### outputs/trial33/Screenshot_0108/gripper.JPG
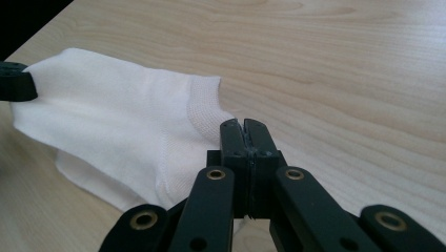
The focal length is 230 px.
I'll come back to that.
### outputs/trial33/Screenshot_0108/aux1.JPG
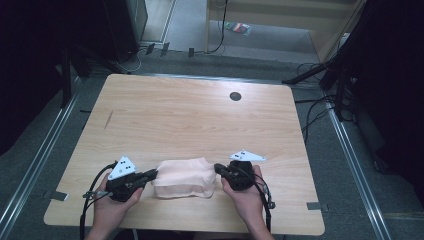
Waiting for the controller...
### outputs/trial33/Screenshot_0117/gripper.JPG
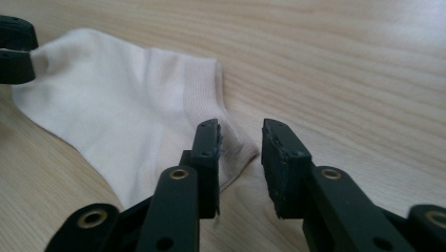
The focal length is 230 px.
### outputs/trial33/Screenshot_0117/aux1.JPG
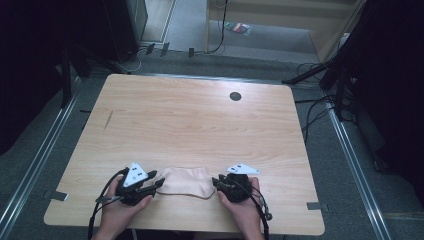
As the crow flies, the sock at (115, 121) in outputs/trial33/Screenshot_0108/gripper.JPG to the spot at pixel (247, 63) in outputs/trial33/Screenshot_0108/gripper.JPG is 5.2 inches.
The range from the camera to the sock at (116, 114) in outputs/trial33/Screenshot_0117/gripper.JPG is 5.9 inches.
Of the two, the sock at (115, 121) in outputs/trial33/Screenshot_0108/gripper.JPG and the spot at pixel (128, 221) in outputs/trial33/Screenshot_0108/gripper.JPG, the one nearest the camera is the spot at pixel (128, 221) in outputs/trial33/Screenshot_0108/gripper.JPG.
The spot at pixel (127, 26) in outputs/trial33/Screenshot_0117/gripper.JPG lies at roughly 7.8 inches from the camera.
